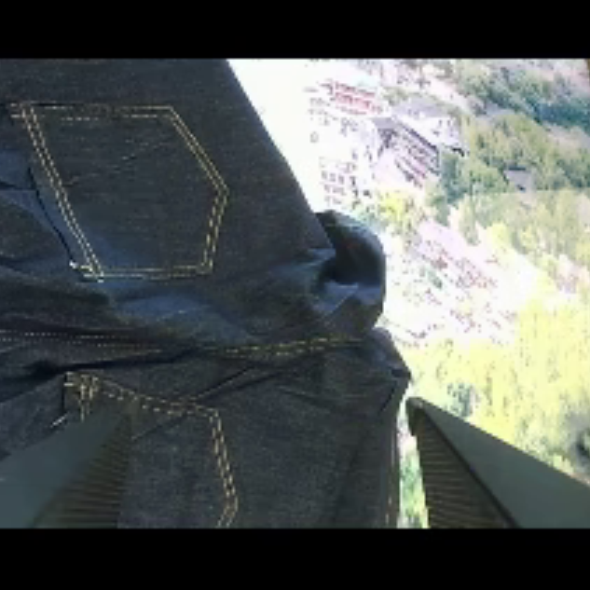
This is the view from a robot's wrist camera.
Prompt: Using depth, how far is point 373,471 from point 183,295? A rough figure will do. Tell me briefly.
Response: ~0.19m

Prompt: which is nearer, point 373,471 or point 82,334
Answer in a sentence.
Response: Point 82,334 is nearer the lens.

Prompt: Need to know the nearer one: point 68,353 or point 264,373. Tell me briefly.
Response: Closer: point 68,353

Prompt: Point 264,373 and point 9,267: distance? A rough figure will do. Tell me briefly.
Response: Straight line: 0.18m.

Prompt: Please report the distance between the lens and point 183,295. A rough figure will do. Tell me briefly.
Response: 0.44m.

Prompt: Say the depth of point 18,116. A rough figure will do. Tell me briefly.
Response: 0.41m from the camera.

